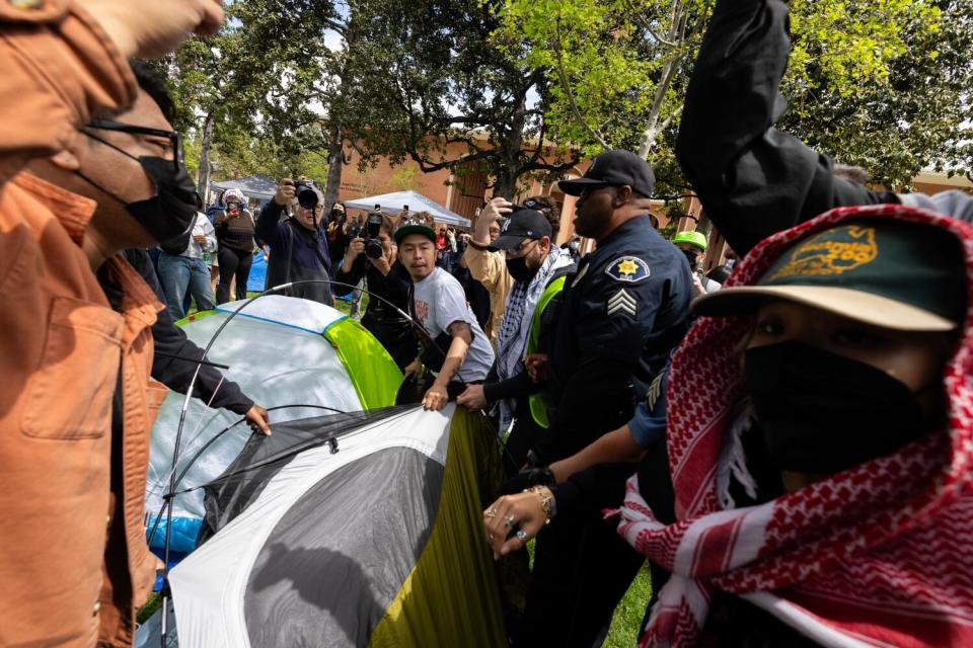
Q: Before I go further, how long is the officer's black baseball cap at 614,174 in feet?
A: 0.8 feet
